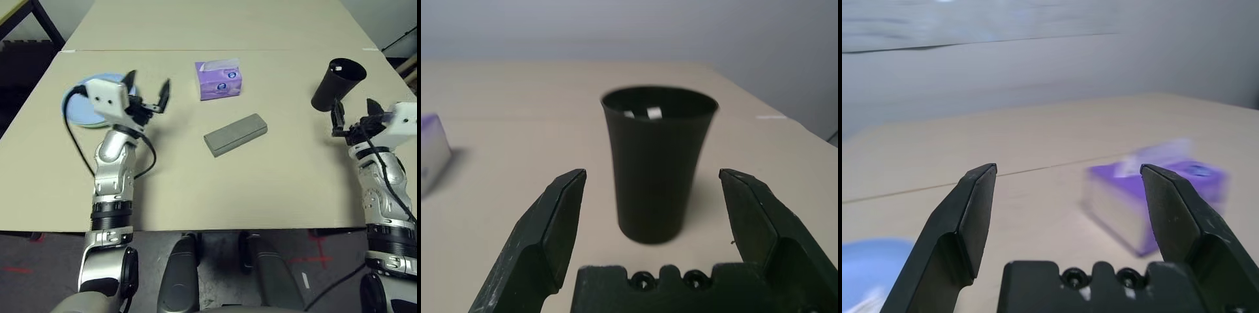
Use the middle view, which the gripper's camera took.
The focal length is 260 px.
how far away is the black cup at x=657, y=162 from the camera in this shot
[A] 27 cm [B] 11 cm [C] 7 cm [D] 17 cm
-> [D]
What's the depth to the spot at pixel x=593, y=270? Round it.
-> 6 cm
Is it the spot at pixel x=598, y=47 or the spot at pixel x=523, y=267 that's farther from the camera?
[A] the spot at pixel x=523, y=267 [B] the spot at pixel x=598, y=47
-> [B]
